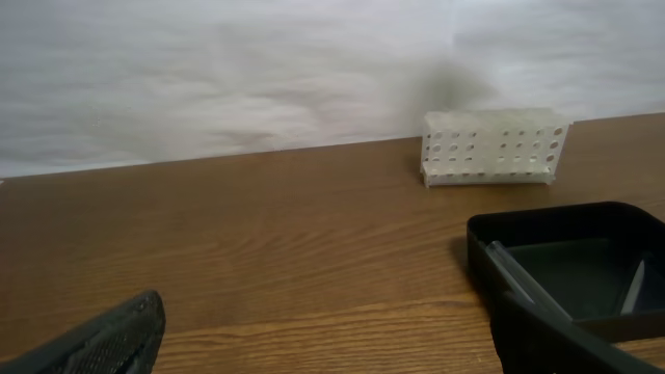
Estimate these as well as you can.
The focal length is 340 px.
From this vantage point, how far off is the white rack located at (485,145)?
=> 463 mm
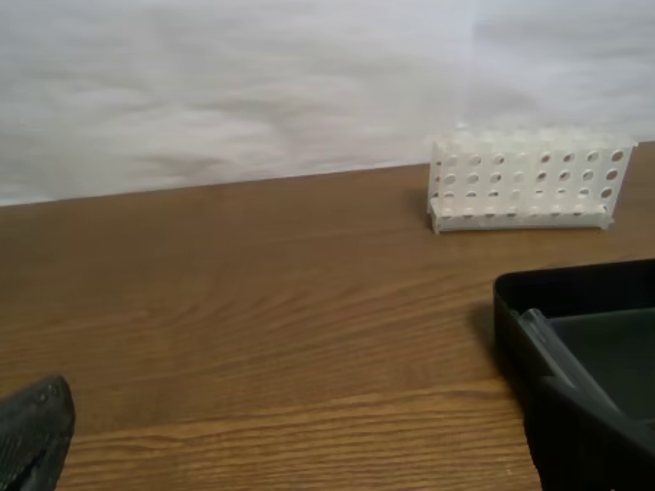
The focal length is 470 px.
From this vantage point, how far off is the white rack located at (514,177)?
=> 464 mm
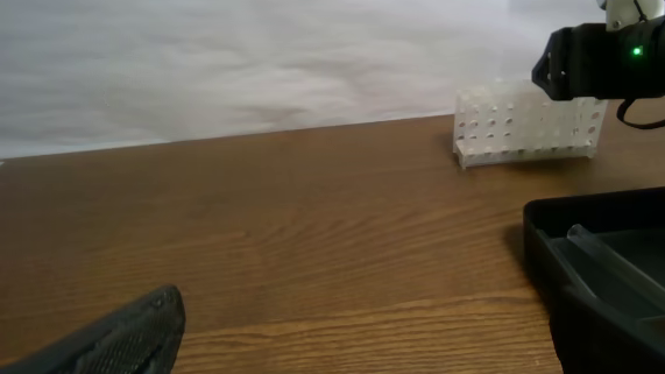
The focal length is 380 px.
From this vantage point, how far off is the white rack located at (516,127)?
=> 464 mm
